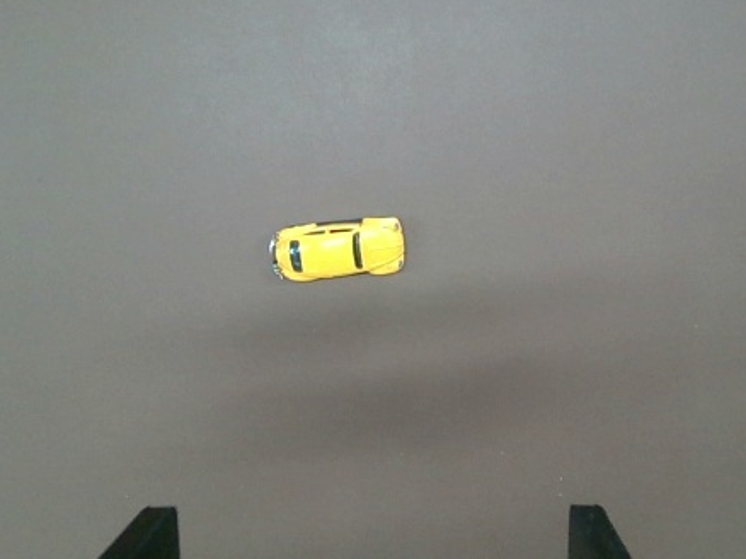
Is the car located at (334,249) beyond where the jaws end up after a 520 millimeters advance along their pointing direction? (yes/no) No
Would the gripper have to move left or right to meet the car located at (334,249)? left
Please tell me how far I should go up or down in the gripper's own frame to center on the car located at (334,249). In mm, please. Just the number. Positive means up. +43
